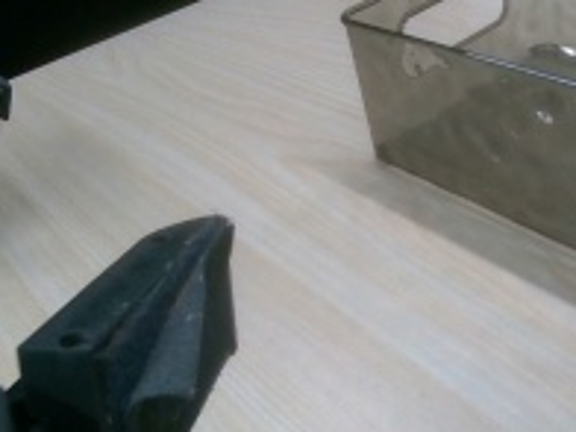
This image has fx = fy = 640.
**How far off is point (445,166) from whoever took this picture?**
Around 11.1 inches.

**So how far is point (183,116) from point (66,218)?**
It's about 4.0 inches.

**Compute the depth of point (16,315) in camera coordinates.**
Depth: 12.1 inches.

